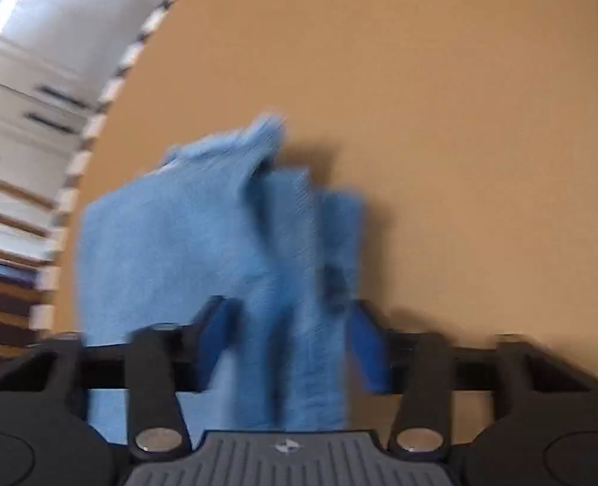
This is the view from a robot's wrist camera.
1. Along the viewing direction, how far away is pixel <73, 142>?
100.8 centimetres
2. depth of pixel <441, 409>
6.6 centimetres
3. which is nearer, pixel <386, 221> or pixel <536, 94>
Pixel <536, 94>
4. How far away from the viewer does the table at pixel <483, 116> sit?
15.5 centimetres
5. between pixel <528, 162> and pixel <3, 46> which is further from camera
Pixel <3, 46>
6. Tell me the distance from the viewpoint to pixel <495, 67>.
15.4 centimetres
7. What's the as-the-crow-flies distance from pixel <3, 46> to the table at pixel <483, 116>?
106.4 centimetres
